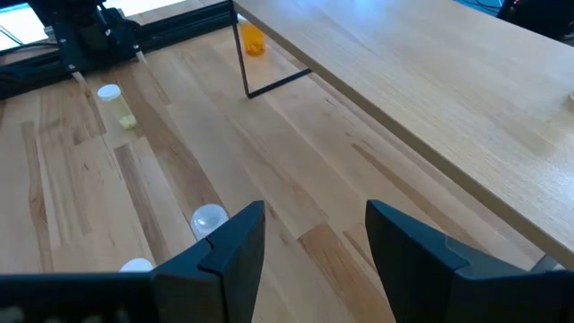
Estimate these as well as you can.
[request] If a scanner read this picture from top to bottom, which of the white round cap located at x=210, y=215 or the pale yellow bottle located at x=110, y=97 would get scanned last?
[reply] the white round cap
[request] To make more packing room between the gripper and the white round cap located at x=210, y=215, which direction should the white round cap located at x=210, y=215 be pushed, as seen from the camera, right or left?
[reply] left
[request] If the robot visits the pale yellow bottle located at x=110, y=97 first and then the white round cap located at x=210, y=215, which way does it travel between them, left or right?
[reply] right
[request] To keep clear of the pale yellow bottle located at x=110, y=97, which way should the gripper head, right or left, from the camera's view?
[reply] right
